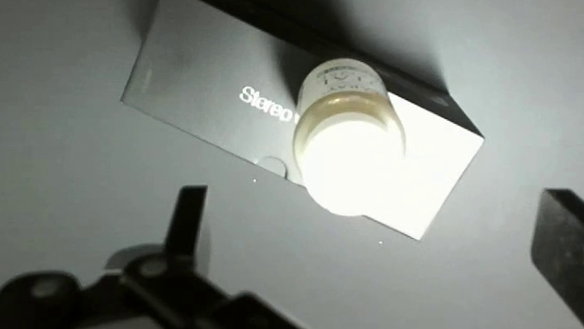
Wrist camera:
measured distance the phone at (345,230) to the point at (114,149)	phone not visible
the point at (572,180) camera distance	467 mm
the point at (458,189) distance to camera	474 mm
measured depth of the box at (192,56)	341 mm
